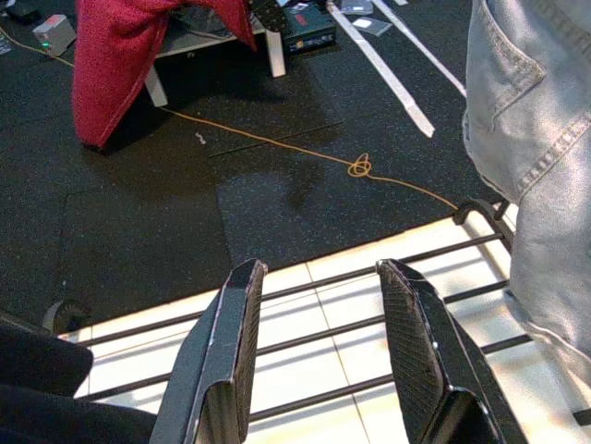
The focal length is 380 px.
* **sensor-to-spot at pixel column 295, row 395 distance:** 77.6 centimetres
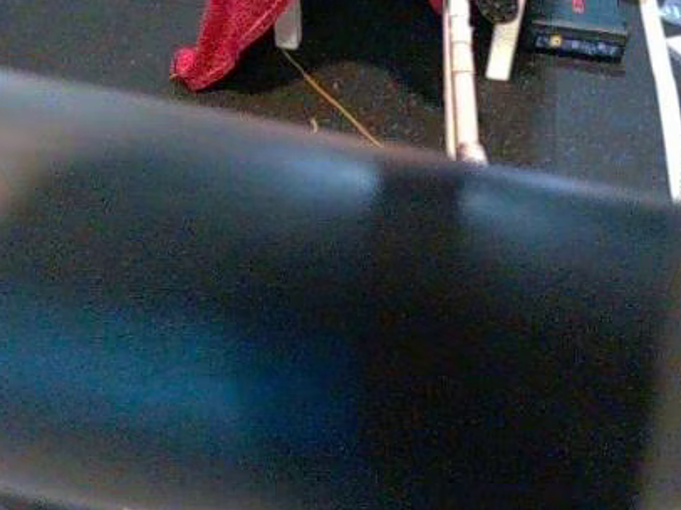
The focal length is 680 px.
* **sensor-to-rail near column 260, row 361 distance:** 4.7 centimetres
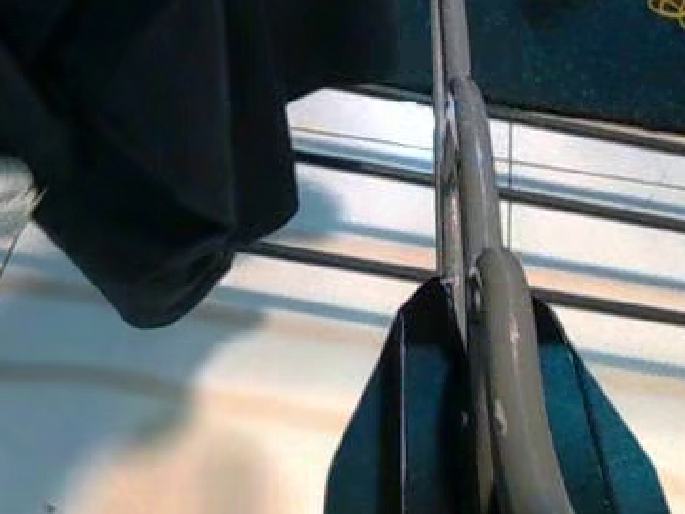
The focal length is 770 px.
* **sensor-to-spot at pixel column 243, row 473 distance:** 77.4 centimetres
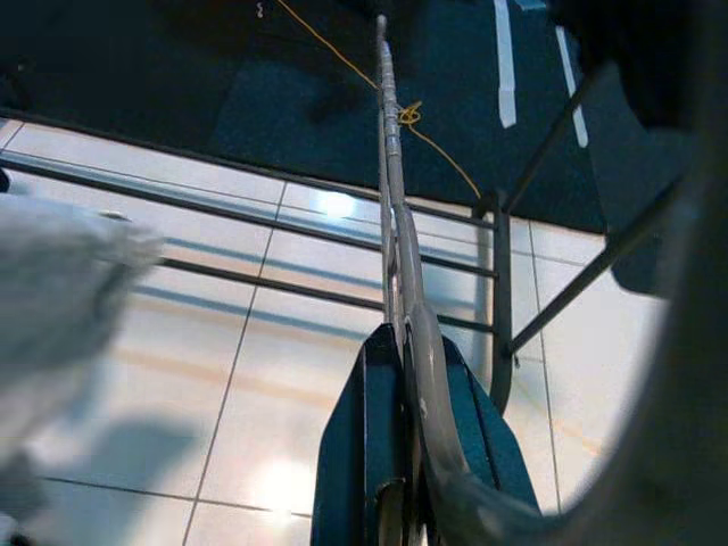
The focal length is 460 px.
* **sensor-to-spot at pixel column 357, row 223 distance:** 96.1 centimetres
